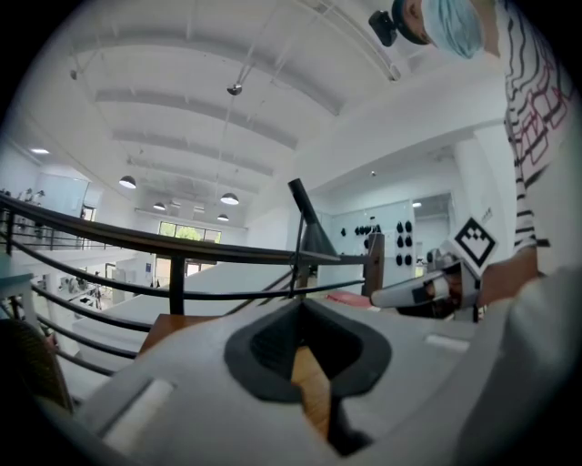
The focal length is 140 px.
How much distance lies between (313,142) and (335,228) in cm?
287.1

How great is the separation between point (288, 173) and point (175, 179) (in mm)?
4680

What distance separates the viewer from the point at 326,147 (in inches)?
99.18

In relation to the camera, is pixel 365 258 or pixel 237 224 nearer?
pixel 365 258

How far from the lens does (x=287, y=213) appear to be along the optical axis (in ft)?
11.907

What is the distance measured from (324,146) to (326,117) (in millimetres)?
701

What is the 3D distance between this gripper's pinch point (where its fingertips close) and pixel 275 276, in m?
2.448

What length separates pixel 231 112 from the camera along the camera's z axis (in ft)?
7.798

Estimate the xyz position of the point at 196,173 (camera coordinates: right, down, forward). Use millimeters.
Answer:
(-3654, -2117, 4214)

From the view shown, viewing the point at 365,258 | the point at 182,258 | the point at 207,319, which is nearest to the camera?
the point at 207,319

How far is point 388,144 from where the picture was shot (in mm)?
1448

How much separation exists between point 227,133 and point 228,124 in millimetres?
323

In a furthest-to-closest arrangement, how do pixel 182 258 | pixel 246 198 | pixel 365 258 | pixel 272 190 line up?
1. pixel 246 198
2. pixel 272 190
3. pixel 365 258
4. pixel 182 258

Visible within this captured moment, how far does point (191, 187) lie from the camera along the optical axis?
4988 millimetres

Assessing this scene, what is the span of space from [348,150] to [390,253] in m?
2.649

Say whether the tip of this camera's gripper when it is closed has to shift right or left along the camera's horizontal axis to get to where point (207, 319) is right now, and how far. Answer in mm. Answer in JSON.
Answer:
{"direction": "left", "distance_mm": 331}

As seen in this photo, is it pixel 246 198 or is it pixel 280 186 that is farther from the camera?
pixel 246 198

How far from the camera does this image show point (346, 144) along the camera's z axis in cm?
206.7

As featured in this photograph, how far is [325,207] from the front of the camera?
4704 millimetres

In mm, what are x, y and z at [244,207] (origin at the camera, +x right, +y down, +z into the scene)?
(-2610, -1148, 6637)

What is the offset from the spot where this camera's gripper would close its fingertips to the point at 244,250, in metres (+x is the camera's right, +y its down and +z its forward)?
(-0.251, 0.041, 0.508)

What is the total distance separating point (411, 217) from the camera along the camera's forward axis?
272.9 cm

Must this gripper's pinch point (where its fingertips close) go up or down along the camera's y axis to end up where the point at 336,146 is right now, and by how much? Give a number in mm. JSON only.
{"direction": "up", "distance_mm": 1613}

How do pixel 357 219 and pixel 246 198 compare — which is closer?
pixel 357 219

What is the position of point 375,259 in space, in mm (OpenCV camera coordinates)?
(904, 334, 1427)

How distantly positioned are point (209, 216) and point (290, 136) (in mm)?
5201

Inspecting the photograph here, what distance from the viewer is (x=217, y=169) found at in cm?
403.7
